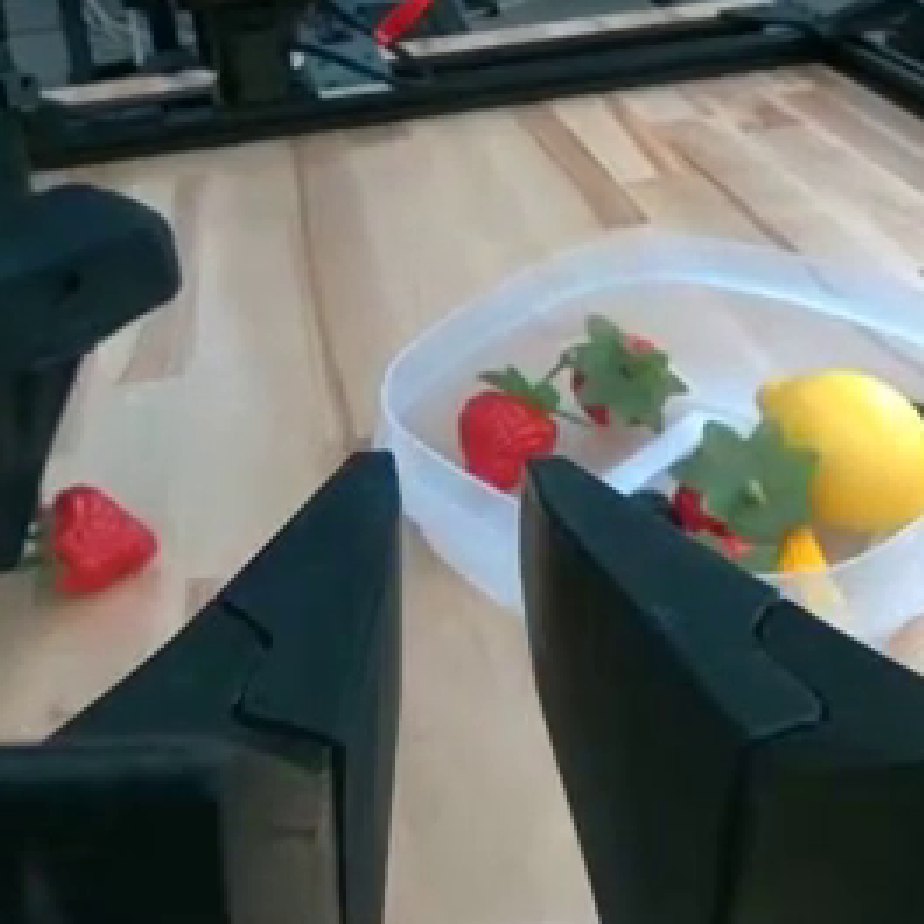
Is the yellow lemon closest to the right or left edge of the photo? right
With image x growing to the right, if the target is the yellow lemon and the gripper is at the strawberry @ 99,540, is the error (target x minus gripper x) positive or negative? positive
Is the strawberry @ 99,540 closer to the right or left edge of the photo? left
